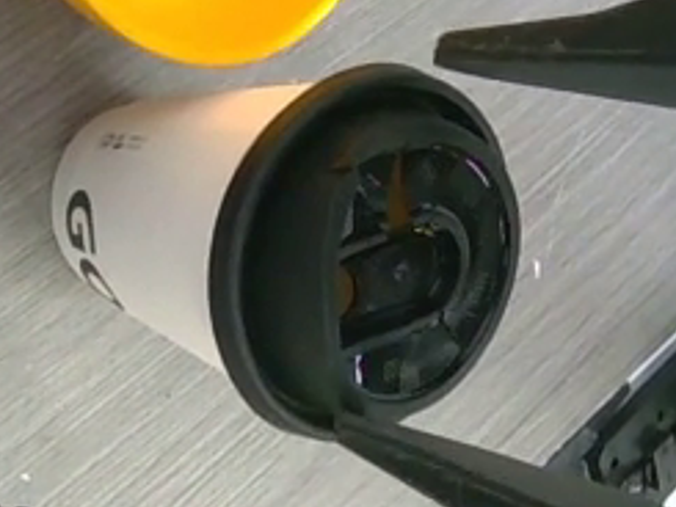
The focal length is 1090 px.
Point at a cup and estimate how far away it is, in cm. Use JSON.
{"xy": [310, 235], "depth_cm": 23.2}
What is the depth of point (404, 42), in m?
0.397
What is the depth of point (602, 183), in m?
0.491
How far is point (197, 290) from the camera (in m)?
0.250
